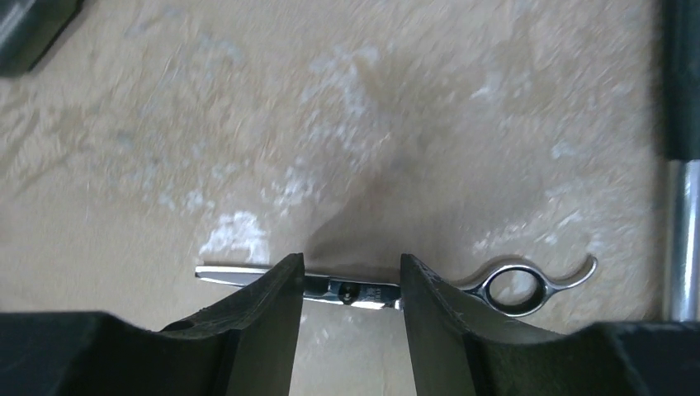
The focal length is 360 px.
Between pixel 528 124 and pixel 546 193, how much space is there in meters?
0.027

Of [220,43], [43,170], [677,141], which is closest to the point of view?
[677,141]

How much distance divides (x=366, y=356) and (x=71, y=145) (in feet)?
0.548

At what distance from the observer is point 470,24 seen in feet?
0.425

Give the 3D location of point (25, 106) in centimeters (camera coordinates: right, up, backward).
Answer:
(-15.1, 4.4, -16.1)

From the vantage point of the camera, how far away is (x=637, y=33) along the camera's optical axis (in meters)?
0.123

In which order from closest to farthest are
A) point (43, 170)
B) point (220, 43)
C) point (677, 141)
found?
point (677, 141) → point (220, 43) → point (43, 170)

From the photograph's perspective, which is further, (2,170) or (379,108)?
(2,170)

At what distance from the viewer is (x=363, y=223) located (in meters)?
0.151

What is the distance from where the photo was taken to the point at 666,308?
0.134 meters

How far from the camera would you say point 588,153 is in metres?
0.133

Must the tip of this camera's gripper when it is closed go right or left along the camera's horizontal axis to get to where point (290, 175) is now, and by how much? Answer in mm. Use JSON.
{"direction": "left", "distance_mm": 26}

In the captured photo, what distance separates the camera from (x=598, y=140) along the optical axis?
0.132 meters

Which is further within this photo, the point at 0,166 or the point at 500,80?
the point at 0,166

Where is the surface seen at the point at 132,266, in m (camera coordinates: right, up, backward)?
(-0.109, -0.031, -0.172)

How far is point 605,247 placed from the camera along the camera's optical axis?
5.50 inches

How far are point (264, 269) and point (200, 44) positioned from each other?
0.099 metres

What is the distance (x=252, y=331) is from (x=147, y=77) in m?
0.130

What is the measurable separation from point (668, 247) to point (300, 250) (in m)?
0.143

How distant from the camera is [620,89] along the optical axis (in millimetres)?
127

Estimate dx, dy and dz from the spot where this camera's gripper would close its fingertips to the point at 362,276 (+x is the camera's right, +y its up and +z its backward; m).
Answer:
(0.005, -0.006, -0.008)

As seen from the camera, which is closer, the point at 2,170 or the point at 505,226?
the point at 505,226

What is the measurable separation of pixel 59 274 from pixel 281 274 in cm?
14.3

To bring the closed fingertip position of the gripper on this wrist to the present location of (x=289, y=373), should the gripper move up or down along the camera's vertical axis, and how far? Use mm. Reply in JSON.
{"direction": "down", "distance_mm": 27}

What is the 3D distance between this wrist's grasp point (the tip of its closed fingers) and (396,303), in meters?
0.026

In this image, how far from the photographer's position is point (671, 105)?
0.121 m

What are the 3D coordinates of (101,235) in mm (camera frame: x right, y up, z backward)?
(-123, -16, -171)
